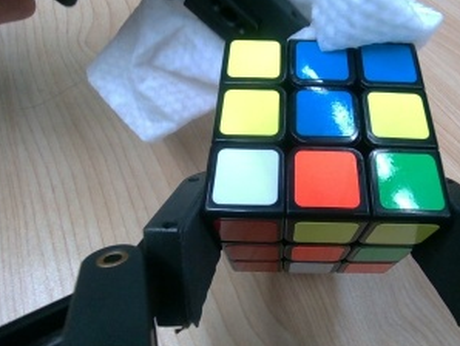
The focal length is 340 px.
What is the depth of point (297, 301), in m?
0.14
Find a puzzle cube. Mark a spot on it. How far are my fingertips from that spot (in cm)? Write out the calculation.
Where the fingertips would meet: at (308, 200), depth ≈ 11.2 cm
Puzzle cube: at (326, 125), depth ≈ 8.0 cm
Forward = object depth − fingertip depth = 8.0 − 11.2 = -3.2 cm
Right of the fingertips ≈ 0.2 cm
Down from the fingertips ≈ -2.0 cm
Straight-line distance = √(forward² + right² + down²) = √((-3.2)² + 0.2² + (-2.0)²) = 3.8 cm
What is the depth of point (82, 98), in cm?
20.1
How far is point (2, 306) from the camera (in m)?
0.13
